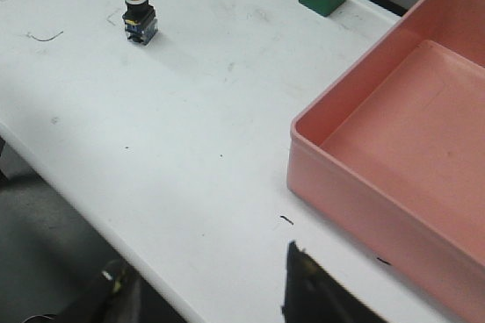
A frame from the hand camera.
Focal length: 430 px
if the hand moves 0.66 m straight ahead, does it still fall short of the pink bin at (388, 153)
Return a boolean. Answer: False
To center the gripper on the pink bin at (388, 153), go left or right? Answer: Right.
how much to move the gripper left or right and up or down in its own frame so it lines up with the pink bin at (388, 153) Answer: 0.198 m right; 0.076 m down.
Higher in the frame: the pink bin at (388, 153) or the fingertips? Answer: The pink bin at (388, 153).
